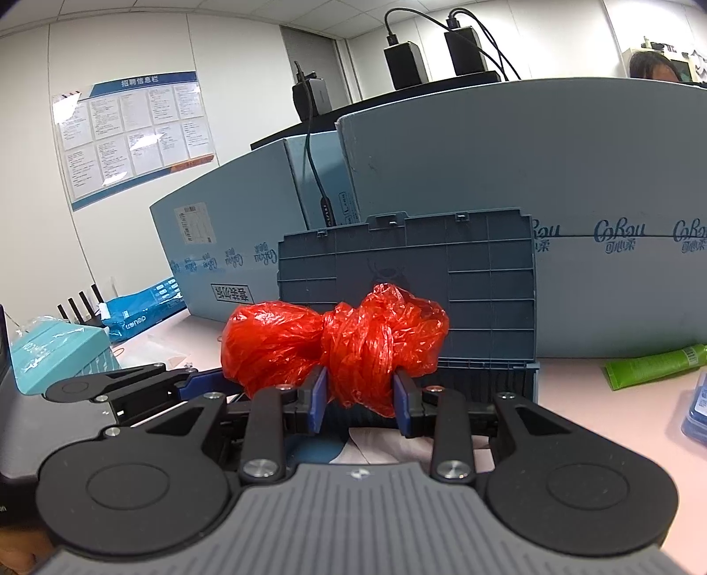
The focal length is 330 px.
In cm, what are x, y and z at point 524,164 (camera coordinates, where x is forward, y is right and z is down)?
(24.2, 14.3, -11.1)

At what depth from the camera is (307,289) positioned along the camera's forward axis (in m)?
0.274

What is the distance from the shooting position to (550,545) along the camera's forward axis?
0.032 metres

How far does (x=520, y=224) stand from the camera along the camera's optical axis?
192 millimetres

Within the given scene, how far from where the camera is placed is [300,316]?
0.164 metres

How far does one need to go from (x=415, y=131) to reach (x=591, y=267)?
0.208 m

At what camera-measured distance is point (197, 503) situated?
1.69 inches

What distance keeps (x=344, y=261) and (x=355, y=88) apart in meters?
4.438

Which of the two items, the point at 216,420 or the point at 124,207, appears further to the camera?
the point at 124,207

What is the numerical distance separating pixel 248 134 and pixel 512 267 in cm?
282.7

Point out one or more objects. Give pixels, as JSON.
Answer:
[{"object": "green tube", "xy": [654, 365]}, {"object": "teal packet", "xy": [58, 349]}, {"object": "blue case", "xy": [696, 411]}]

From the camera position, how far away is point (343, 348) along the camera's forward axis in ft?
0.444

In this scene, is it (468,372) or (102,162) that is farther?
(102,162)

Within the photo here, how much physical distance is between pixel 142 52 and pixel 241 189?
2.367 m

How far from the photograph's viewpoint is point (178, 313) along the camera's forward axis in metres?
0.762

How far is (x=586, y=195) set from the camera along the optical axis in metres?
0.225

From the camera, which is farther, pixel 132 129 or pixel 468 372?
pixel 132 129

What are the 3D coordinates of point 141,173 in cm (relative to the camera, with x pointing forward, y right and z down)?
(171.9, -142.5, -78.9)
